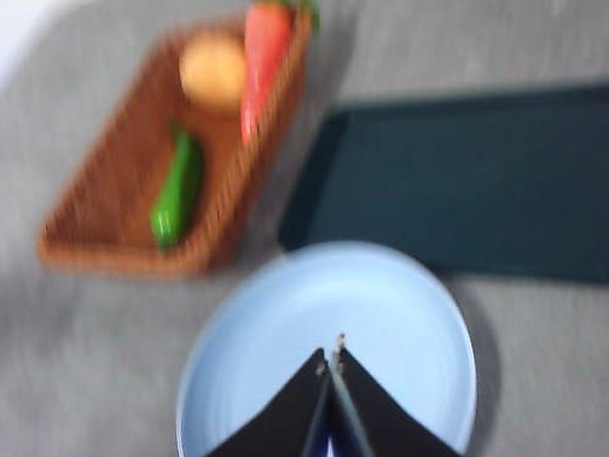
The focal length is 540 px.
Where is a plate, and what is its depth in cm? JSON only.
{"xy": [365, 291], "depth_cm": 38.2}
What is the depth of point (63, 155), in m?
0.652
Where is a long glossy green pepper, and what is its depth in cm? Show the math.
Position in the image: (174, 203)
Edge pixels: (163, 185), (197, 195)
Span in the image = √((197 - 163)² + (195 - 185)²) = 35 px
Physical span ≈ 2.9 cm
Depth = focal length × physical span / span in the image = 540 × 2.9 / 35 = 44.7 cm
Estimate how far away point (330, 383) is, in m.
0.111
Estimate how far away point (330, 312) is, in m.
0.390
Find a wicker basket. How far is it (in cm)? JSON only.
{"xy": [97, 227], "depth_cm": 48.1}
